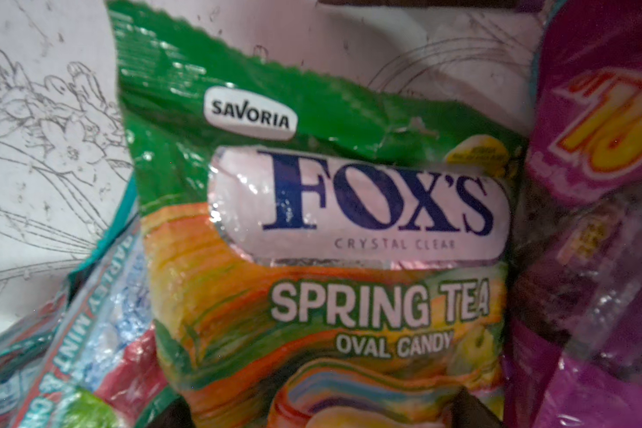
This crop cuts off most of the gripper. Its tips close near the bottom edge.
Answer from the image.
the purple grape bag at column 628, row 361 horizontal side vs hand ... Right.
